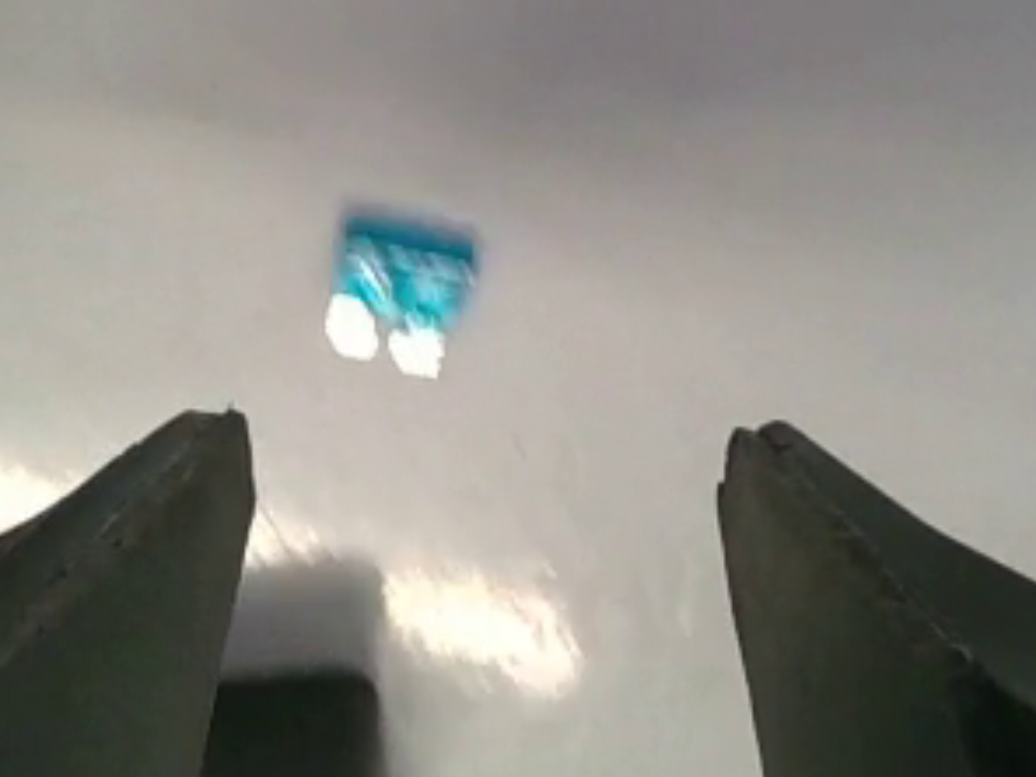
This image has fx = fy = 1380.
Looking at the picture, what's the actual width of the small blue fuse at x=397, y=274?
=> 1.9 centimeters
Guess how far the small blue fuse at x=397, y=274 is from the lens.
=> 19.6 centimeters
